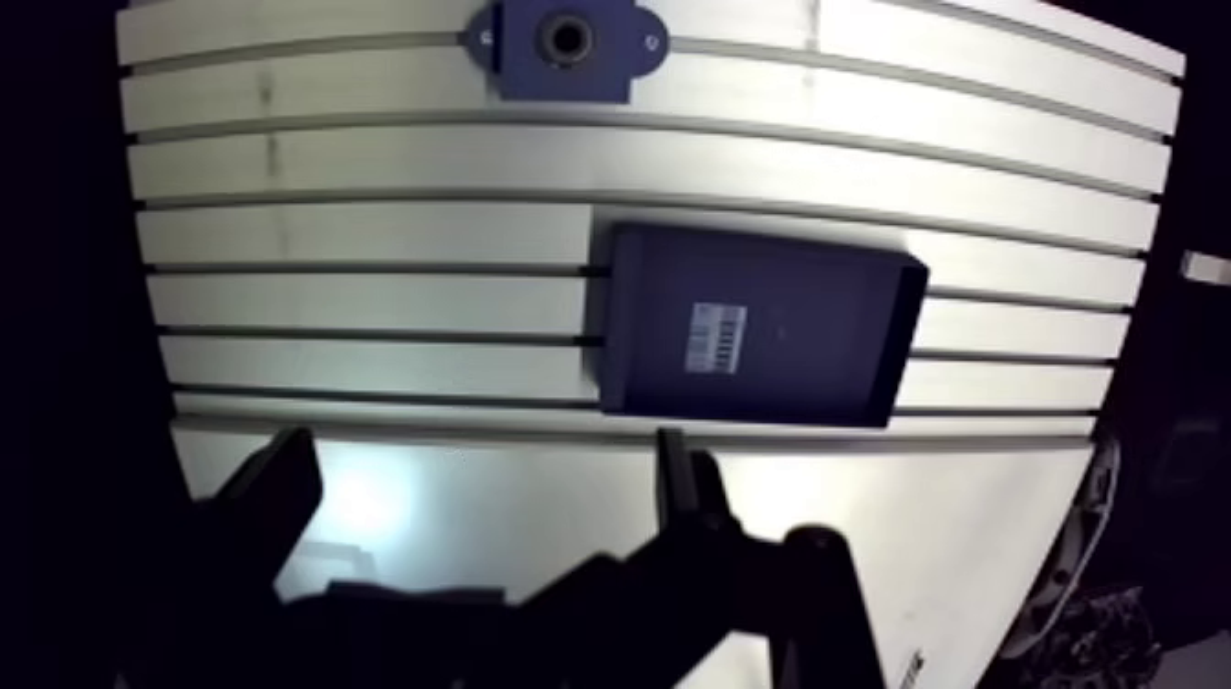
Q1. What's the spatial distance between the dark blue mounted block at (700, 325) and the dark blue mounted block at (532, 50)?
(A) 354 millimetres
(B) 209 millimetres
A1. B

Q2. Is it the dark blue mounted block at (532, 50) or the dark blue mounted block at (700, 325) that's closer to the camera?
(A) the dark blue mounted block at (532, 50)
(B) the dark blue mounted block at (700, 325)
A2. A

